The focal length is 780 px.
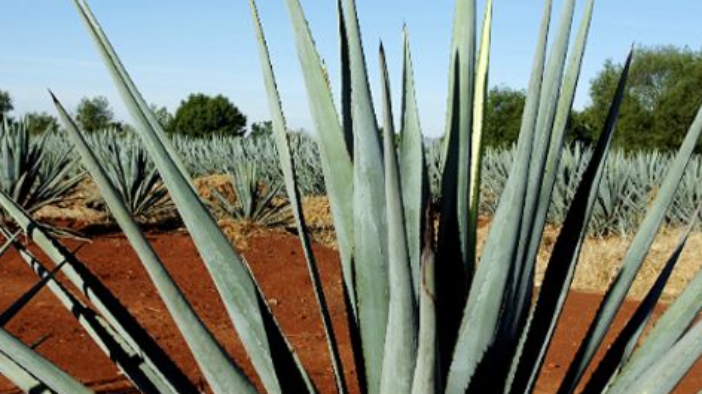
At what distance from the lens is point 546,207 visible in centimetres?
149

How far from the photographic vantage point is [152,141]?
4.10 feet

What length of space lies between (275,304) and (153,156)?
567 centimetres

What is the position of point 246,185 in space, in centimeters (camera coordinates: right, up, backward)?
(-135, 15, -993)

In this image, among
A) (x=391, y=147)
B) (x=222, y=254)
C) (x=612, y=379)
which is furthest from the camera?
(x=612, y=379)

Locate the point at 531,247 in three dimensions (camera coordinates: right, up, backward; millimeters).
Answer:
(330, -92, -1432)

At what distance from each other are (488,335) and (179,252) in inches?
296

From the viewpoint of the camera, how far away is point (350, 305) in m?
1.45

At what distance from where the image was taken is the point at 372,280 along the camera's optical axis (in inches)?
52.9

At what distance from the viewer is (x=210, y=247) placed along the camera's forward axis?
126 cm

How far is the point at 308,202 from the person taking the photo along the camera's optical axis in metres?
12.9

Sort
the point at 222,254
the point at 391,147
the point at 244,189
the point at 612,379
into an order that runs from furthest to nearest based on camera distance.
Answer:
1. the point at 244,189
2. the point at 612,379
3. the point at 222,254
4. the point at 391,147

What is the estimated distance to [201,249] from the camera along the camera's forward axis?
127 cm

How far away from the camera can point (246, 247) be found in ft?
29.9

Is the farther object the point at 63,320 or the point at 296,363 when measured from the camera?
the point at 63,320

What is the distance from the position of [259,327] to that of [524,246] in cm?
49

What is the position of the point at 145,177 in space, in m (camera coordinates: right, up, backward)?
(-2.68, 0.25, -10.03)

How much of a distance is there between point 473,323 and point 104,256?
7.11m

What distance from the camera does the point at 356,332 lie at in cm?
146

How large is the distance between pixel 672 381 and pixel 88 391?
0.94m

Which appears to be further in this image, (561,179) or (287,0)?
(561,179)

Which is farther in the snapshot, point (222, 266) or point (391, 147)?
point (222, 266)

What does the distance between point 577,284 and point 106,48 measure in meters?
8.07
